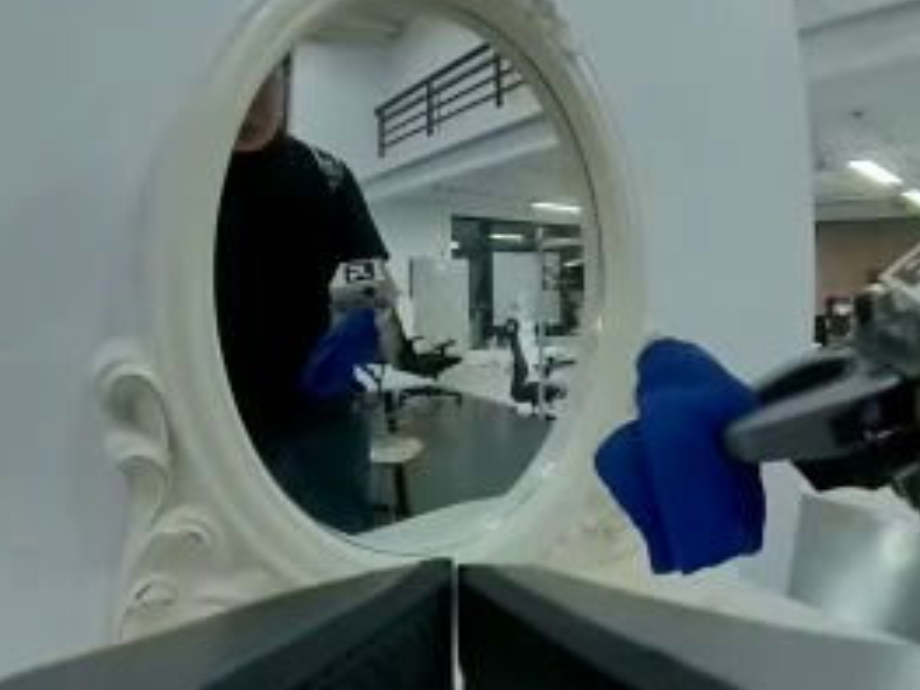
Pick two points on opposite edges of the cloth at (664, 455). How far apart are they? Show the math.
True size ≈ 7.8 cm
Endpoints: (595, 461), (728, 451)
Size in pixels = √((728 − 595)² + (461 − 451)²) = 133 px
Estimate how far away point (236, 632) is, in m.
0.074
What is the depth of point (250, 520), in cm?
39.8
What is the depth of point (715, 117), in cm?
81.0
